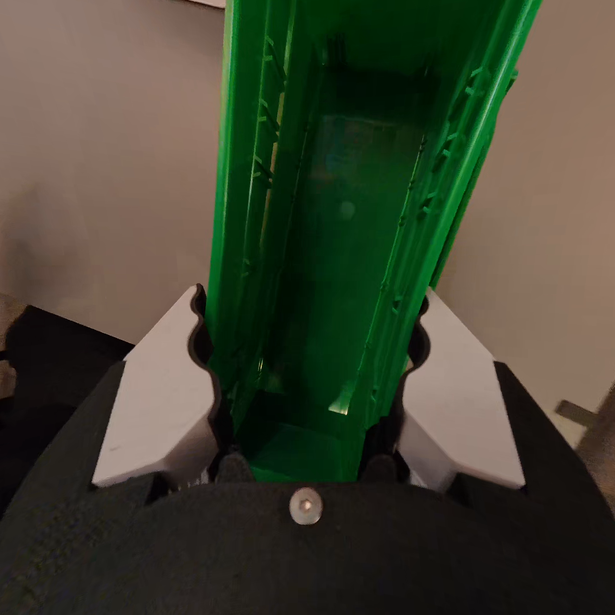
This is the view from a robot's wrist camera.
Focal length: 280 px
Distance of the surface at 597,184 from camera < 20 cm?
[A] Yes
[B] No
B
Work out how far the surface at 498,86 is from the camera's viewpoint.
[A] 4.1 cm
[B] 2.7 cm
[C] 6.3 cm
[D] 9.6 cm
D
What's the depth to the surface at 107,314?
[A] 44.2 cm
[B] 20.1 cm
A
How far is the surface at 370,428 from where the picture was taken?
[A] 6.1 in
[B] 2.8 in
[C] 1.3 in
A
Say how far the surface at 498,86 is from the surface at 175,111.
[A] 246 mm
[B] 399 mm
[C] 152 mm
B
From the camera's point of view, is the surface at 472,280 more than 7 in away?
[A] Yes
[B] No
A
